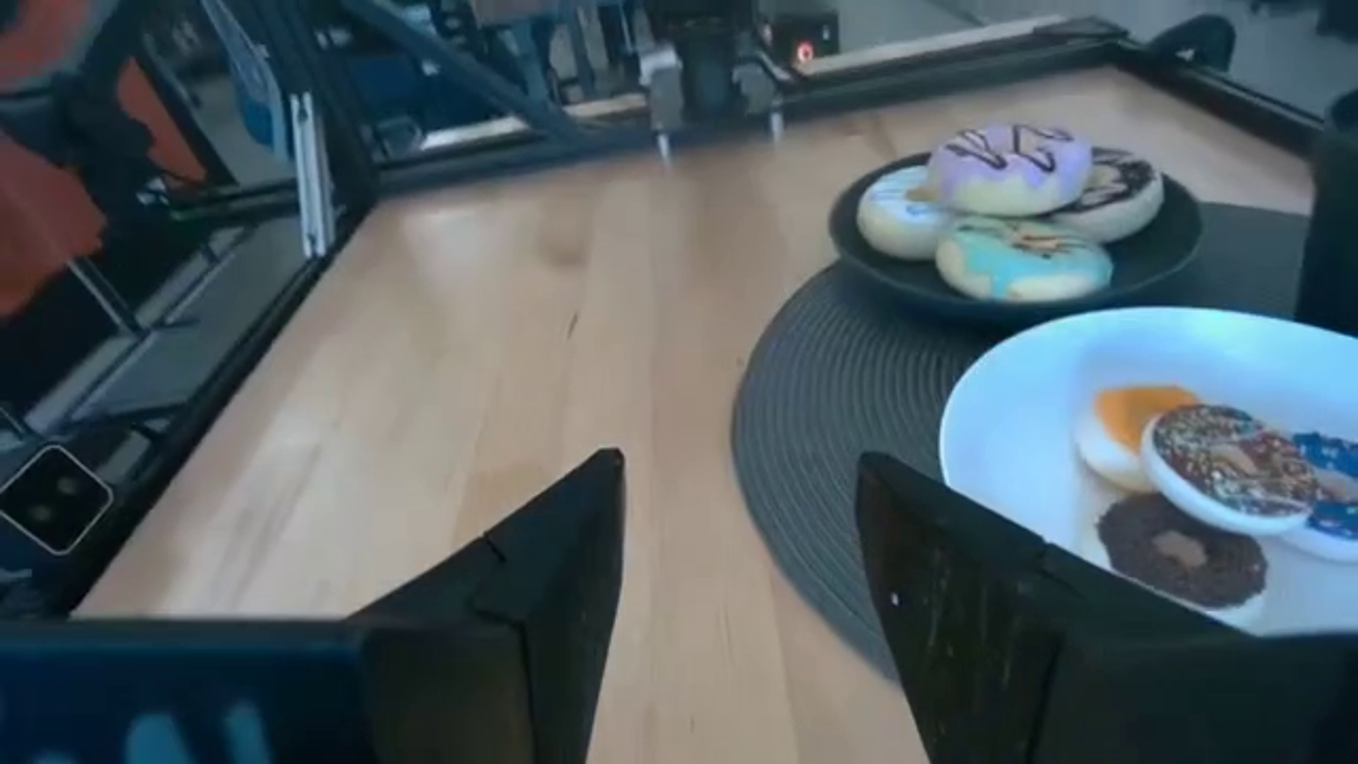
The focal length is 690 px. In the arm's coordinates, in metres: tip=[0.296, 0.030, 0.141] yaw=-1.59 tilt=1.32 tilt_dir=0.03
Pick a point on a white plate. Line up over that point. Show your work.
White plate: at (1023, 467)
Spot straight below the gripper: below the picture
Gap right in the picture ≈ 0.108 m
Gap up in the picture ≈ 0.133 m
Picture right, in the arm's axes = (cos(yaw), sin(yaw)) = (cos(-1.59), sin(-1.59)) = (-0.019, -1.000)
Picture up, in the arm's axes = (-sin(yaw), cos(yaw)) = (1.000, -0.019)
Move = gap right × picture right + gap up × picture up = 0.108 × (-0.019, -1.000) + 0.133 × (1.000, -0.019) = (0.131, -0.111) m
Goal = tip + move = (0.296, 0.030) + (0.131, -0.111) = (0.427, -0.081) m
Distance to move = √(0.131² + (-0.111)²) = 0.172 m
Lined up before the move (within 0.02 m)? 0.172 ≥ 0.02, so no
